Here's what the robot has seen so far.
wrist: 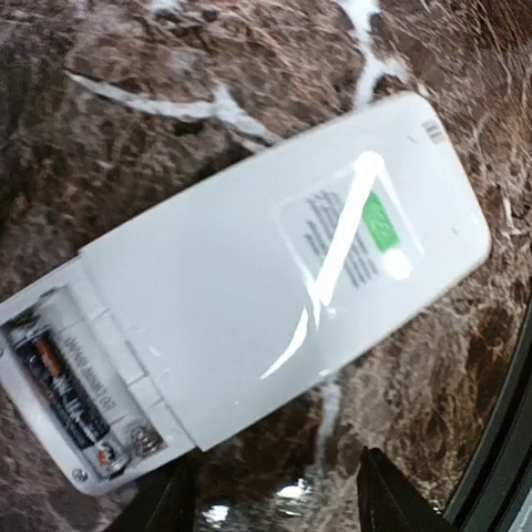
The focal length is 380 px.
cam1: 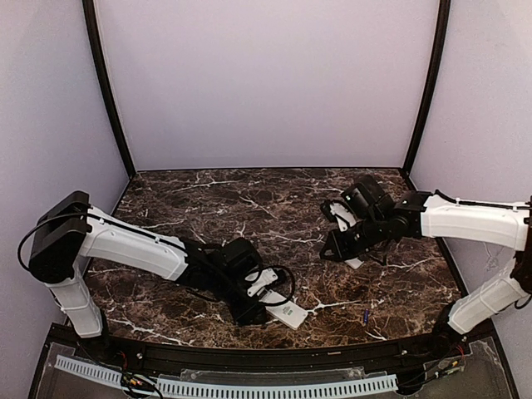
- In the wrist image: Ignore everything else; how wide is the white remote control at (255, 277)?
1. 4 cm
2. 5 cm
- 2
